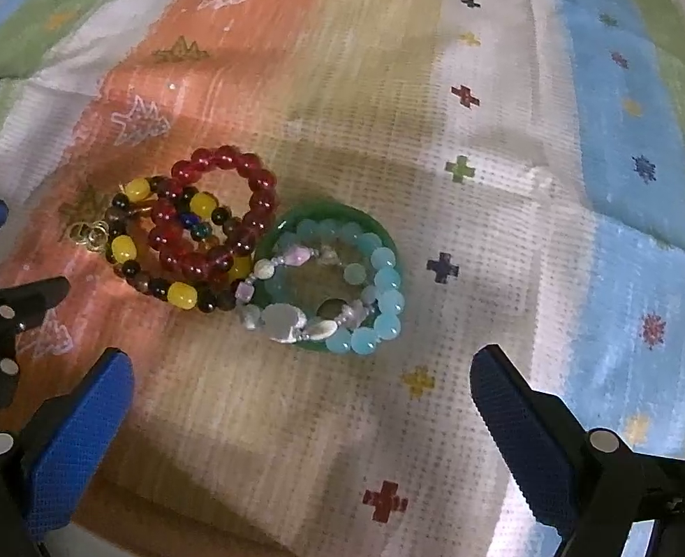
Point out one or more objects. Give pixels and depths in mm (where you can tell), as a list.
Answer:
- red bead bracelet (214, 158)
- green bangle (296, 221)
- gold charm (89, 232): 205 mm

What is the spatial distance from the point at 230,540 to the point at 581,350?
0.20 meters

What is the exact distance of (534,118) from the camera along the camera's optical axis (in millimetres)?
243

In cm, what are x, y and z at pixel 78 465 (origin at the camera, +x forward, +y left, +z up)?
(7.6, 5.7, -4.3)

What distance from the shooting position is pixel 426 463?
0.18 m

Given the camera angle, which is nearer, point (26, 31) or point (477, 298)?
point (477, 298)

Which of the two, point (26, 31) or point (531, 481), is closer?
point (531, 481)

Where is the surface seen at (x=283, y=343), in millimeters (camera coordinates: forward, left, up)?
(200, 27, -31)

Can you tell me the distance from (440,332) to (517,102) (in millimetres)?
159

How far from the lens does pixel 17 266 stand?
18.9 cm

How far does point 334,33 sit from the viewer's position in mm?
258

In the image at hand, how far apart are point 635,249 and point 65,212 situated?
33.8 cm

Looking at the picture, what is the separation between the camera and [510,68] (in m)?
0.26

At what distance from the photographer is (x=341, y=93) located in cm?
24.0

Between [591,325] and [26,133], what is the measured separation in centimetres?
36.6

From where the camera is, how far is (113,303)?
7.76 inches

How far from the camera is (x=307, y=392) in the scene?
193 mm

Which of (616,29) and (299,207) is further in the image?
(616,29)
